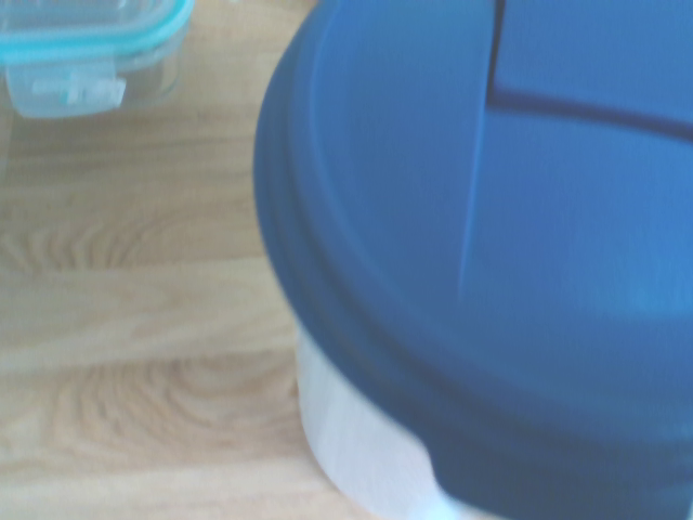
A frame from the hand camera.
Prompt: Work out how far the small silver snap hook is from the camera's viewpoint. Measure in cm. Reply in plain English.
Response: I'd need a view that shows the small silver snap hook, and this one doesn't.

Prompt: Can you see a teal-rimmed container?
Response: yes

